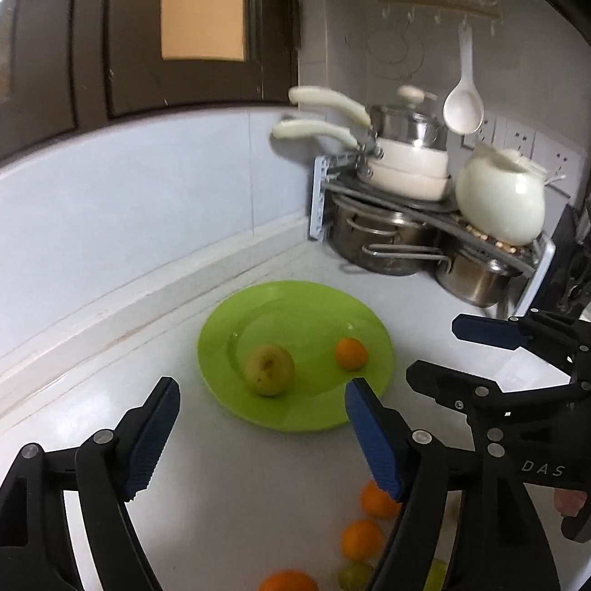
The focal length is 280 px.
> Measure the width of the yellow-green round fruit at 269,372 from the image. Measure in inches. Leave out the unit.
1.8
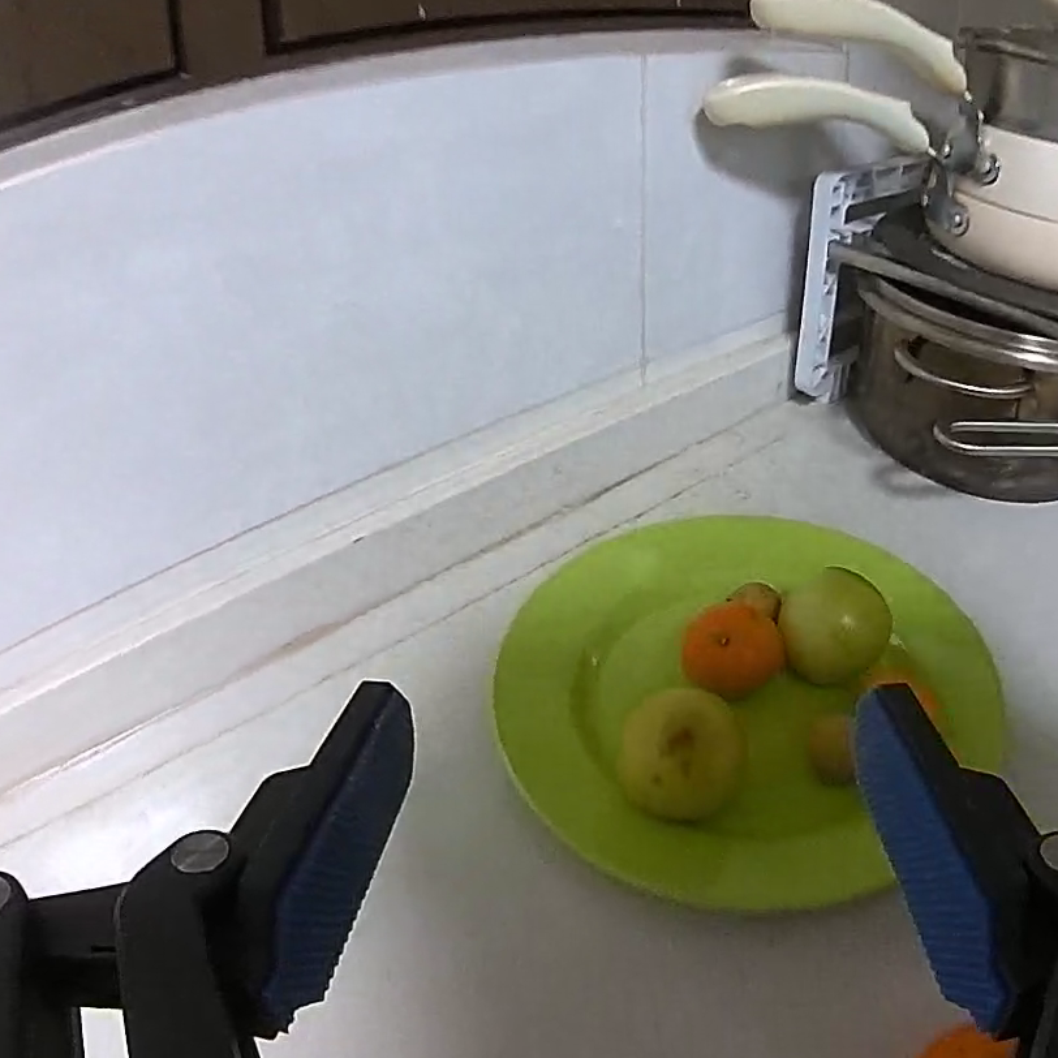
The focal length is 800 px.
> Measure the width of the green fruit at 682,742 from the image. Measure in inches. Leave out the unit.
1.8
